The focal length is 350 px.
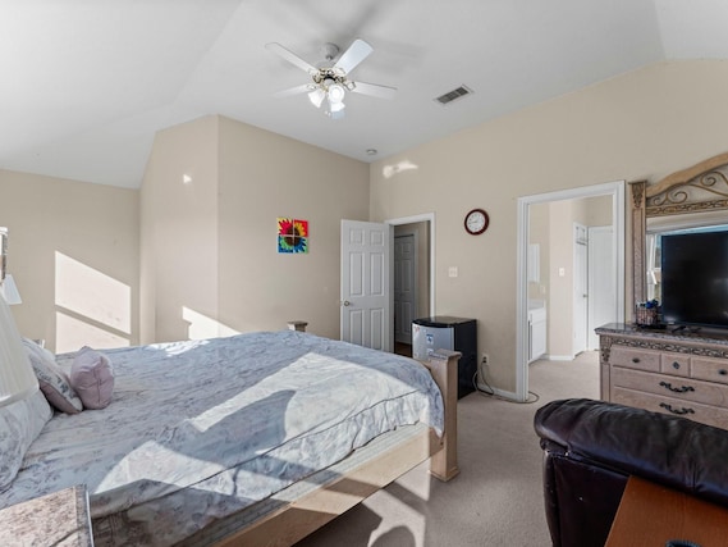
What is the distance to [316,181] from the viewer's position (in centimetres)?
452

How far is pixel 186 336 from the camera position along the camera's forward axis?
3885 millimetres

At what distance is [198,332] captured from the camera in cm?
379

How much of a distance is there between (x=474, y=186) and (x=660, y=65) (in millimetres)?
1771

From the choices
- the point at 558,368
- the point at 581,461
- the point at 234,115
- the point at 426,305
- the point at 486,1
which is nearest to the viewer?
the point at 581,461

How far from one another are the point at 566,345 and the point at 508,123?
325 cm

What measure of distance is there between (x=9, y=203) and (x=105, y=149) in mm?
1241

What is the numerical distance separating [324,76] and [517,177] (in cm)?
217

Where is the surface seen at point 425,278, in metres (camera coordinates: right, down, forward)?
(1.06, 0.09, 5.94)

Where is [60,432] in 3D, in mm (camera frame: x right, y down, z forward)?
(-1086, 571, 1316)

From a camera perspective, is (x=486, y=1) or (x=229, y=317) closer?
(x=486, y=1)

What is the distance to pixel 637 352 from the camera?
233cm

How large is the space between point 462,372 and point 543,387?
1033 millimetres

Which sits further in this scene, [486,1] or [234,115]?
[234,115]

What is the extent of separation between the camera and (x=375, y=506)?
1931 mm

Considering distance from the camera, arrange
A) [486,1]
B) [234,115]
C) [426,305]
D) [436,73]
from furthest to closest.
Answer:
[426,305] > [234,115] > [436,73] > [486,1]

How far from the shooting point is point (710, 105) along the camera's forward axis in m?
2.45

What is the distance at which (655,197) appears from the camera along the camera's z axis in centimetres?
266

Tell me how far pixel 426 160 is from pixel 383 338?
2.44 m

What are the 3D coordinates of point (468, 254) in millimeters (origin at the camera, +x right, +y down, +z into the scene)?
(1196, -217, 3937)

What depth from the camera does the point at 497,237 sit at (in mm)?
3677

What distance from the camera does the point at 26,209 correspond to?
4.44 meters
